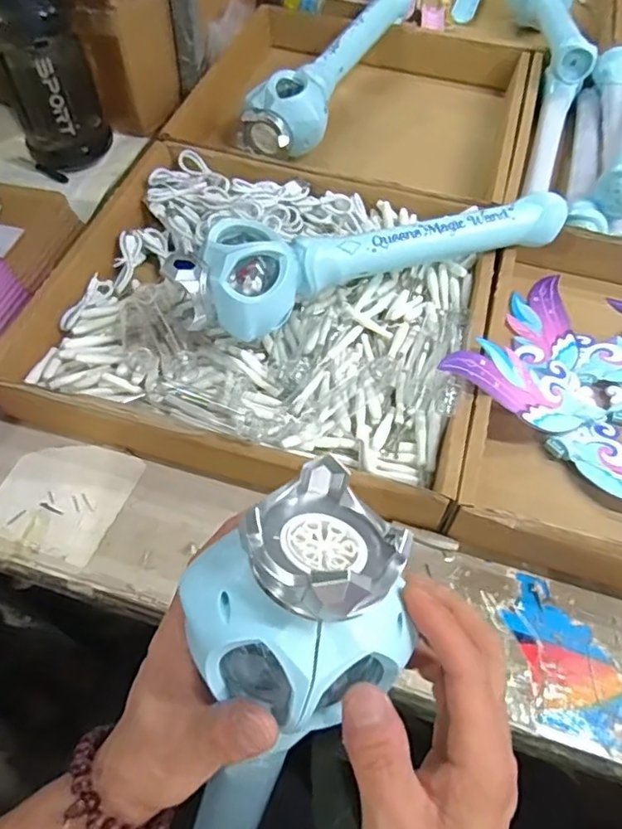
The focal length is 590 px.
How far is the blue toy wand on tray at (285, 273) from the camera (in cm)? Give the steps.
Endpoints: (190, 326), (564, 202)
True span ≈ 35.5 cm
Span in pixels = √((564 − 190)² + (326 − 202)²) = 394 px
Distance = focal length × true span / span in pixels = 590 × 35.5 / 394 = 53.2 cm
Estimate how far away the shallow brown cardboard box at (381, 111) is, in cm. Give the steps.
Endpoints: (191, 91), (526, 154)
True span ≈ 43.4 cm
Span in pixels = √((526 − 191)² + (154 − 91)²) = 341 px
Distance = focal length × true span / span in pixels = 590 × 43.4 / 341 = 75.1 cm
